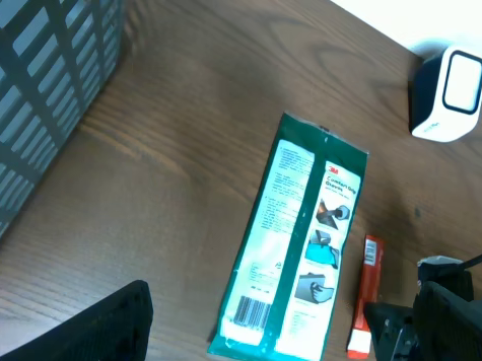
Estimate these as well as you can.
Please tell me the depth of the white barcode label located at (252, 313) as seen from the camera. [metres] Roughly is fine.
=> The white barcode label located at (252, 313) sits about 0.37 metres away.
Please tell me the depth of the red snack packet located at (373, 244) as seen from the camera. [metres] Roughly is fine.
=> The red snack packet located at (373, 244) sits about 0.45 metres away.
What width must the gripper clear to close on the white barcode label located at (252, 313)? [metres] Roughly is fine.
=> 0.04 metres, roughly.
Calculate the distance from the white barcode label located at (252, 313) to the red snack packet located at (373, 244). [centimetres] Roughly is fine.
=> Just about 19 centimetres.
